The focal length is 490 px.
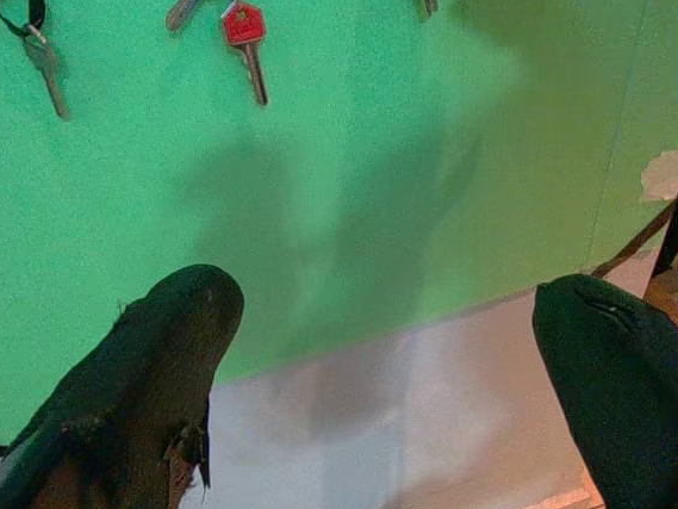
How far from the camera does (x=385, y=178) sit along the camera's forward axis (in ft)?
0.989

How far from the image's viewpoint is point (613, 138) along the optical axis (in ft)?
1.090

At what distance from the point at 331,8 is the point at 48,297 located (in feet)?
0.760

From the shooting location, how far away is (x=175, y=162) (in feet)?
0.857

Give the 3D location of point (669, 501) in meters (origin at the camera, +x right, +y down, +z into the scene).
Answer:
(0.043, 0.033, 0.063)

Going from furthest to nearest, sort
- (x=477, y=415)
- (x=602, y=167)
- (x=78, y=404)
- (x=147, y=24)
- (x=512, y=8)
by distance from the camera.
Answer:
(x=477, y=415), (x=602, y=167), (x=512, y=8), (x=147, y=24), (x=78, y=404)

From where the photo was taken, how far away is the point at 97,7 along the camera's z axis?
211 mm

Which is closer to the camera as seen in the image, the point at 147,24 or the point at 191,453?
the point at 191,453

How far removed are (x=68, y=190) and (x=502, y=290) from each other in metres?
0.317

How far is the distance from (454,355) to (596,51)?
0.262 m

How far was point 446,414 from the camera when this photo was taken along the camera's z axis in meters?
0.487

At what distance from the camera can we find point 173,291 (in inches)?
3.40

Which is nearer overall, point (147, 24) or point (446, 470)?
point (147, 24)

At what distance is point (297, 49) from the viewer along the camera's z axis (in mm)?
243

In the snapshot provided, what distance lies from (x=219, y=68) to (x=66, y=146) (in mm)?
87

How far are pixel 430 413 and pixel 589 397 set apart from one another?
423 mm

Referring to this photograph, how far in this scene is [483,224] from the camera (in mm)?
346

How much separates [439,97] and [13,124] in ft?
0.723

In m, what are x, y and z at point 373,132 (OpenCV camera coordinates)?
(0.020, -0.070, 0.281)

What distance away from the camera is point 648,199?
380 millimetres

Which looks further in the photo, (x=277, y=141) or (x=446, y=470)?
(x=446, y=470)

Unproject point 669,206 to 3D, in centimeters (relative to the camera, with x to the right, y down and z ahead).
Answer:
(27.0, -3.9, 39.1)

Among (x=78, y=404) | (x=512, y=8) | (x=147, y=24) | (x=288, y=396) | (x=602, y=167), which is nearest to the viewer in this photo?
(x=78, y=404)
